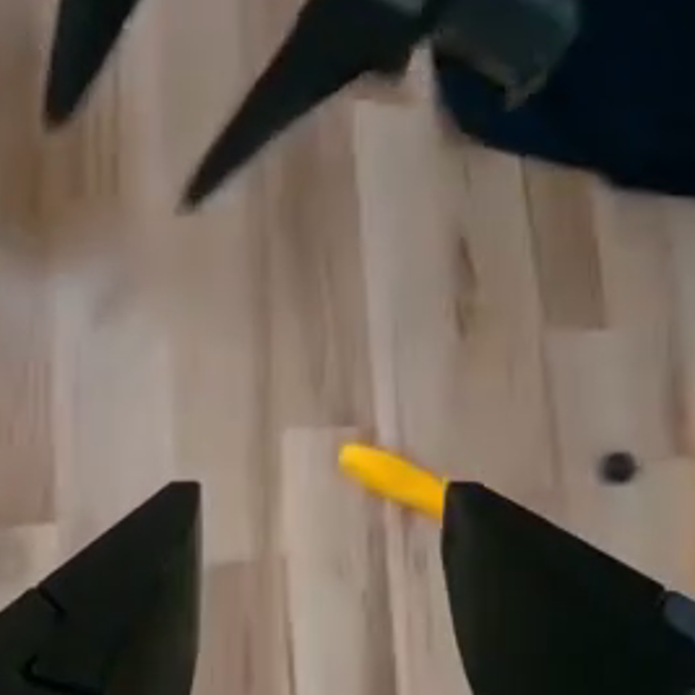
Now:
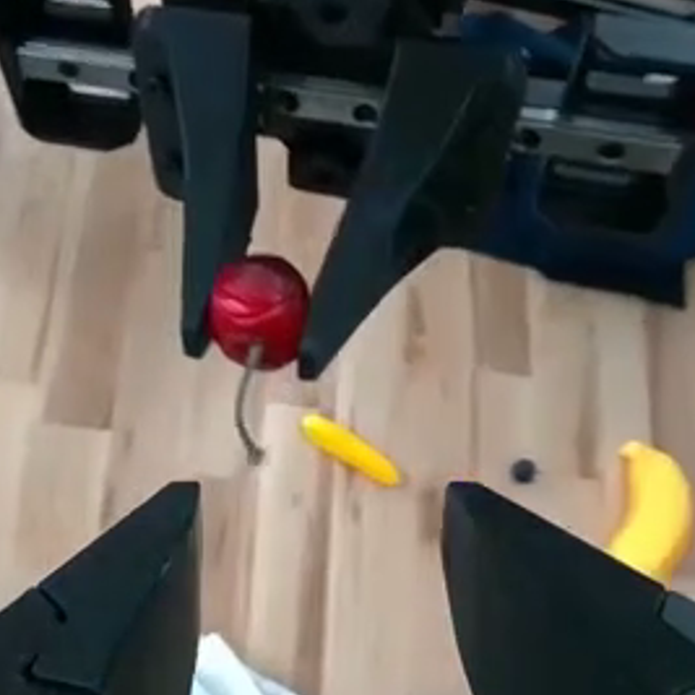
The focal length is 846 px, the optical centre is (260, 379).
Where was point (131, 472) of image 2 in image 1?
hidden
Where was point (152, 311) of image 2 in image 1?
[89, 310]
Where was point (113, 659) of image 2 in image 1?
on the gripper
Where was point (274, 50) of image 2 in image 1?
out of view
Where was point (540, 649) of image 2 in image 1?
on the gripper
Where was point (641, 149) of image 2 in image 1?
moved
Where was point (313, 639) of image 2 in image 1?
out of view
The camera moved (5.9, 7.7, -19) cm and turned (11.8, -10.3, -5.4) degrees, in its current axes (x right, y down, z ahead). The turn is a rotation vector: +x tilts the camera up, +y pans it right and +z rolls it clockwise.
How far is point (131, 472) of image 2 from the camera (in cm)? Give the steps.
In image 1: hidden, so can't triangulate
Estimated depth ≈ 47.7 cm
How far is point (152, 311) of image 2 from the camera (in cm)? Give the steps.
In image 1: (89, 310)
Lens distortion: small
Corrected for the turn = (89, 310) rotated by (-11.8, 10.3, 5.4) degrees = (242, 476)
Shift in y = 476 − 311 = 165 px
Pixels from centre = 476 − 379 = 97 px
Depth = (focal length × move down − pixels from centre × move ahead) / shift = (846 × 7.7 − 97 × (-19)) / 165 = (6514.2 − (-1843)) / 165 = 8357.2 / 165 = 50.6 cm
